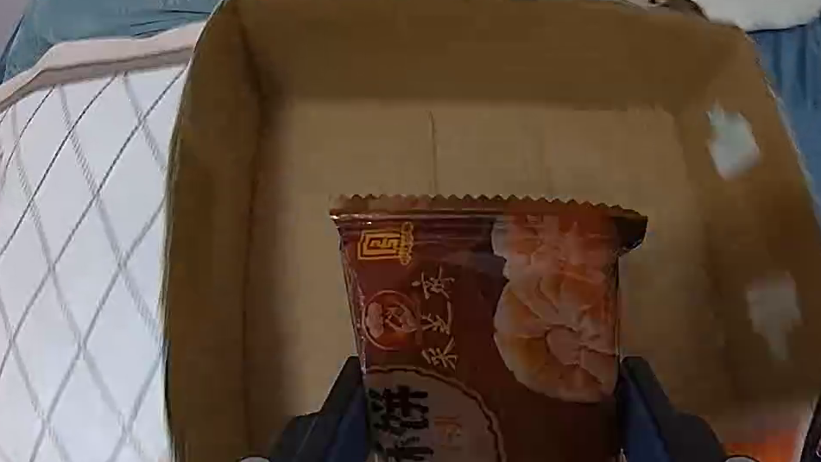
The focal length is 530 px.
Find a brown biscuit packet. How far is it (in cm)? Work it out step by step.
Location: (482, 306)
Opposite edges: (365, 382), (616, 376)
Span in the image = √((616 - 365)² + (382 - 376)²) = 251 px
Real span ≈ 5.2 cm
Distance = focal length × real span / span in the image = 530 × 5.2 / 251 = 11.0 cm
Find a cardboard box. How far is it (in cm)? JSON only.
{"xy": [318, 95], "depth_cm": 32.9}
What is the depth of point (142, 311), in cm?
26.8
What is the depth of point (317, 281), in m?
0.29
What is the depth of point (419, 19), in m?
0.28
